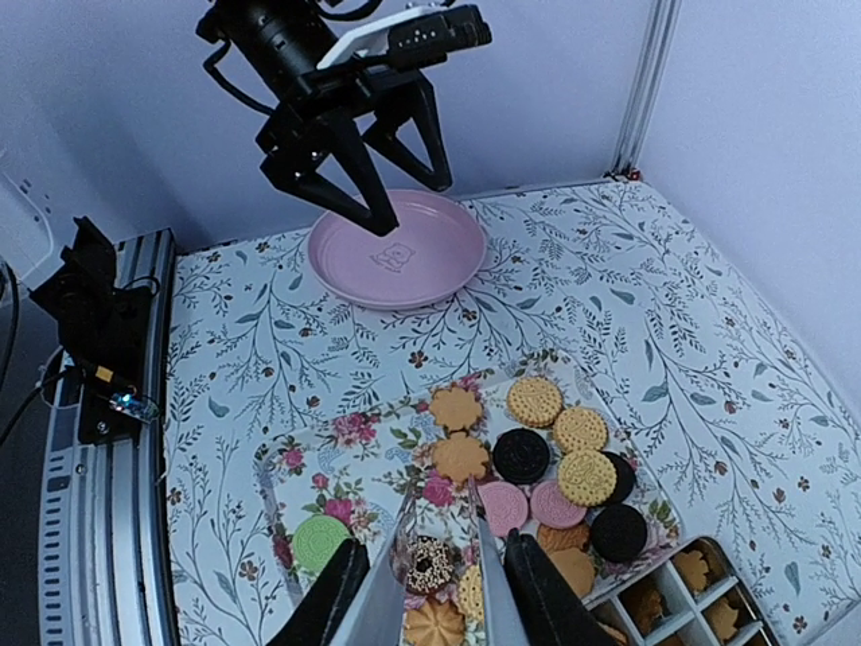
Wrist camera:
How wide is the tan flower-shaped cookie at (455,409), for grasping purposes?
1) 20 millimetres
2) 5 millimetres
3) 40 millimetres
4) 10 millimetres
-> 3
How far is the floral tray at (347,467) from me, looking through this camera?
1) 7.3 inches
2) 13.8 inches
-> 2
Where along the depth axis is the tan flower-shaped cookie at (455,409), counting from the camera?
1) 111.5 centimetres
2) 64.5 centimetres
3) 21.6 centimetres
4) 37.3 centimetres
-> 4
